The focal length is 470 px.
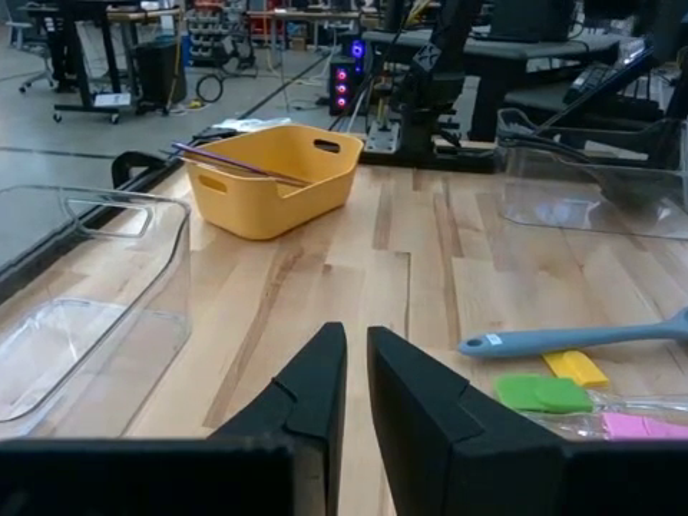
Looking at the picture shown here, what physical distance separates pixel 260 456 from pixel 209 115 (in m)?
3.776

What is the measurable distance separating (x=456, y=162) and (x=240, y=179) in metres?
0.397

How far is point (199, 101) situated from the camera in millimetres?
3721

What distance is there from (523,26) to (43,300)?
1.298 m

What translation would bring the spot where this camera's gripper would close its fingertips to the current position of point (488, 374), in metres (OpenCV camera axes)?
(0.107, 0.070, 0.254)

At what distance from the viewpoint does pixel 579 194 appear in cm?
59.4

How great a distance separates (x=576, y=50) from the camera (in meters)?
1.166

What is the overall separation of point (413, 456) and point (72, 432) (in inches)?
12.12

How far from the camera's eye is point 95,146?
292.8 centimetres

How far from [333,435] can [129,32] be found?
13.528 ft

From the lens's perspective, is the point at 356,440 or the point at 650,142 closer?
the point at 356,440

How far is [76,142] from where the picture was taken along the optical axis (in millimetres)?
2975

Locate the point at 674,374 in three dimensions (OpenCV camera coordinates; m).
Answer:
(0.247, 0.088, 0.361)

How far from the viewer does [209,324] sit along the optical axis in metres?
0.388

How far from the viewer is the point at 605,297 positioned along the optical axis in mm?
471

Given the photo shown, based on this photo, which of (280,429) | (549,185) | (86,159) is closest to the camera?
(280,429)

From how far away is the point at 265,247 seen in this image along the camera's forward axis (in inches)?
20.41

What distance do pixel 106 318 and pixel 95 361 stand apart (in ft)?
0.166

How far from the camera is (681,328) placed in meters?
0.398

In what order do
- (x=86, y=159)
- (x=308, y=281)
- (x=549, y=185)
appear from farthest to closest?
1. (x=86, y=159)
2. (x=549, y=185)
3. (x=308, y=281)

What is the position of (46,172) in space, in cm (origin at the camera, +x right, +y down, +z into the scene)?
(-174.8, -50.1, 259.7)

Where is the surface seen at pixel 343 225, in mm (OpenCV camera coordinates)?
(-2, -39, 571)

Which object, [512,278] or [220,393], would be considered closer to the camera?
[220,393]

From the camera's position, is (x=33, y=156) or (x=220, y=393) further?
(x=33, y=156)

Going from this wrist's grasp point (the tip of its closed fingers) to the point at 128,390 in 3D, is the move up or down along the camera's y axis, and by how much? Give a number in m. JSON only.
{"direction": "down", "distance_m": 0.077}

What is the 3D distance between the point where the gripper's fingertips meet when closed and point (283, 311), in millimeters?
306

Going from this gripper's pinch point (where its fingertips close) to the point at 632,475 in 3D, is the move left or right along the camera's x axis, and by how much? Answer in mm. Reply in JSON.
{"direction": "right", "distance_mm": 19}
